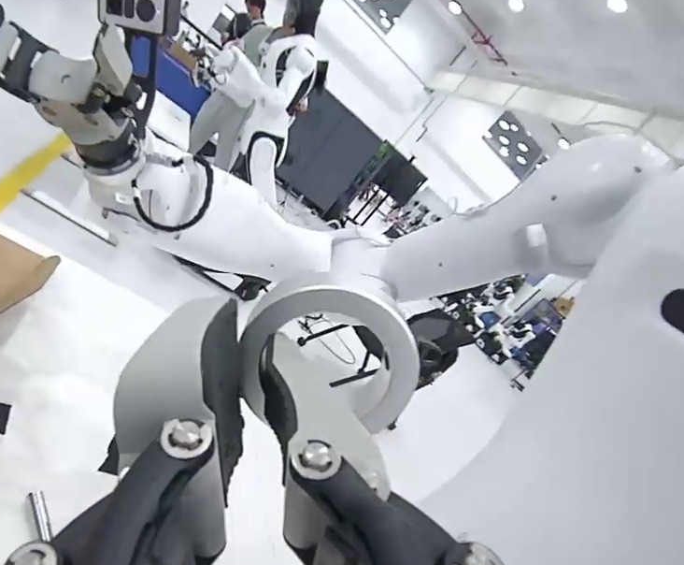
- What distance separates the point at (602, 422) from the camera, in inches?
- ~13.3 in.
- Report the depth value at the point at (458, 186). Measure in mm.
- ~7399 mm.
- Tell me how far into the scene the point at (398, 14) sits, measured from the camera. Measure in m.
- ~7.312 m.
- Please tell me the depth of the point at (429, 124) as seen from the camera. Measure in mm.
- ~7344 mm.
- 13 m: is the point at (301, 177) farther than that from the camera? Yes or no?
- No.
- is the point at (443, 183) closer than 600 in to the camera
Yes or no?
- Yes.
